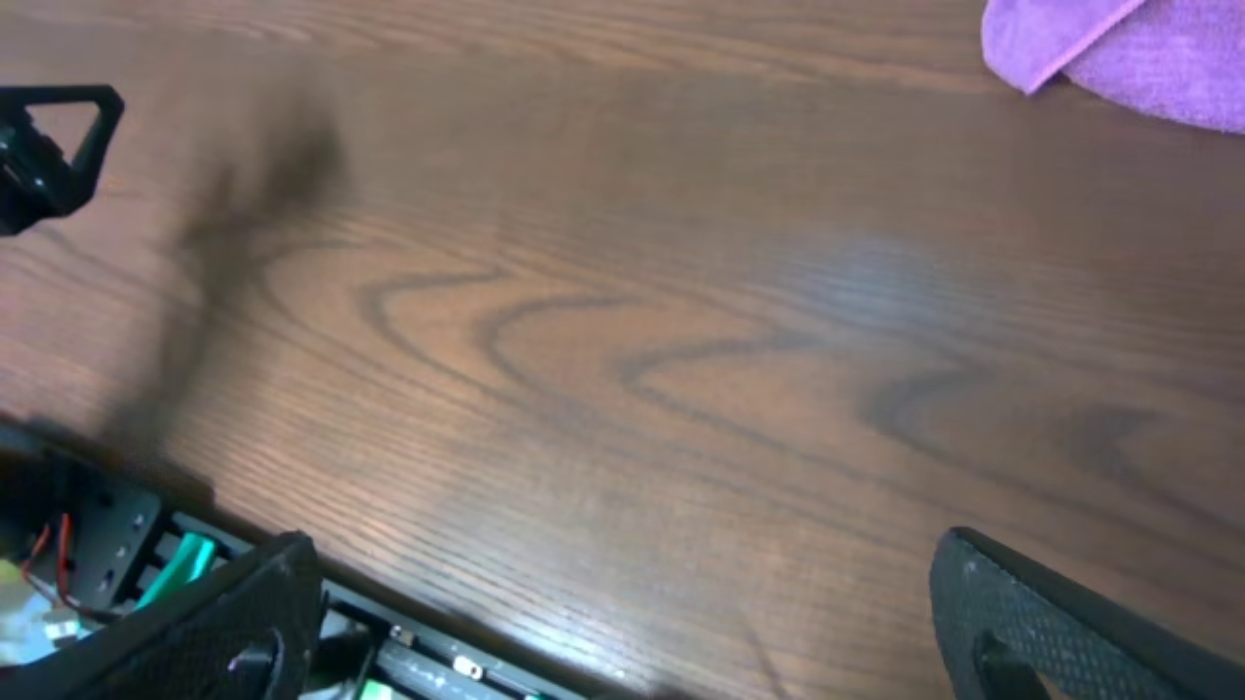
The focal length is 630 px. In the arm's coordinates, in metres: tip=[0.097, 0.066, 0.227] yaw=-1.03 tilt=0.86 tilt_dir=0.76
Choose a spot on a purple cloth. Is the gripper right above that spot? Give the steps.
Purple cloth: at (1152, 51)
Spot straight below the gripper: (738, 606)
Gap right in the picture ≈ 0.238 m
Gap up in the picture ≈ 0.271 m
Picture right, in the arm's axes = (cos(yaw), sin(yaw)) = (cos(-1.03), sin(-1.03)) = (0.515, -0.857)
Picture up, in the arm's axes = (-sin(yaw), cos(yaw)) = (0.857, 0.515)
Move = gap right × picture right + gap up × picture up = 0.238 × (0.515, -0.857) + 0.271 × (0.857, 0.515) = (0.355, -0.064) m
Goal = tip + move = (0.097, 0.066) + (0.355, -0.064) = (0.452, 0.002) m
Distance to move = √(0.355² + (-0.064)²) = 0.361 m
Lined up (within 0.02 m)? 0.361 ≥ 0.02, so no
